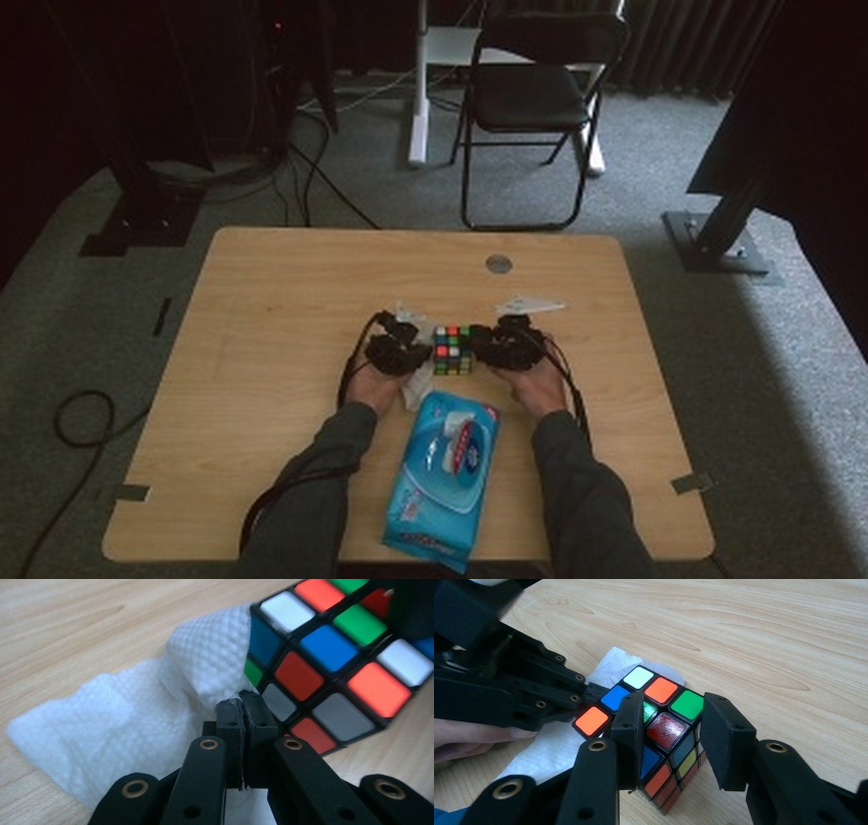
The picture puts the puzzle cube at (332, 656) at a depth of 68 mm.
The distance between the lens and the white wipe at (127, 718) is 107 mm.
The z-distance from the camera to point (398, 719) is 132 mm.
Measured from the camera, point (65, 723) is 100 mm away.
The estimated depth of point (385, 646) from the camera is 72 mm.
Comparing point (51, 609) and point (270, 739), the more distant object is point (51, 609).
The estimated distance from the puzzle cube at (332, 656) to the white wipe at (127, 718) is 90 mm.
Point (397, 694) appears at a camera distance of 64 mm.
